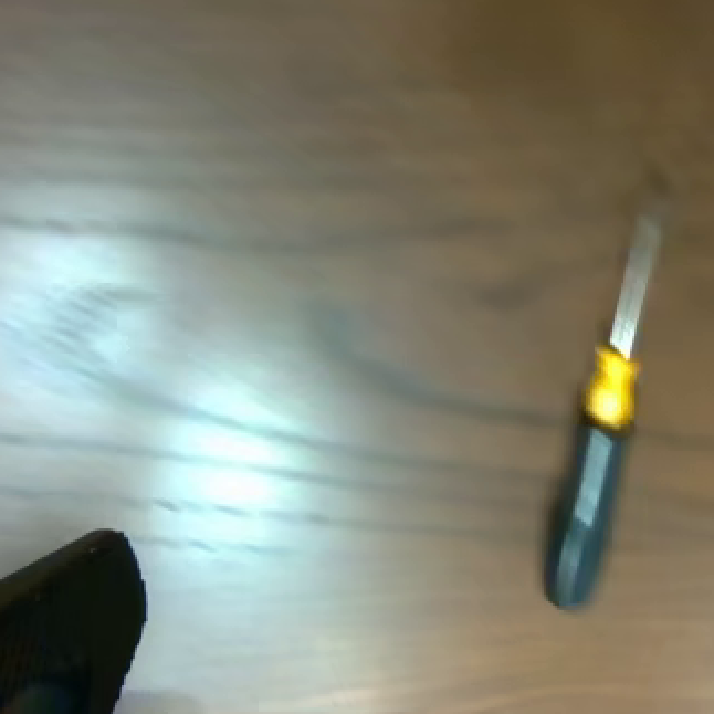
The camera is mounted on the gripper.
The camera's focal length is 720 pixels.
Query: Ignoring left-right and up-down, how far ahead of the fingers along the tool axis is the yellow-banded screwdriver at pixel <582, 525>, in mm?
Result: 116
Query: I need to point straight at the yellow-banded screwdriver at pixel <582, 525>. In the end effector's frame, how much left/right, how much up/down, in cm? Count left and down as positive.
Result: -3.8, 8.7
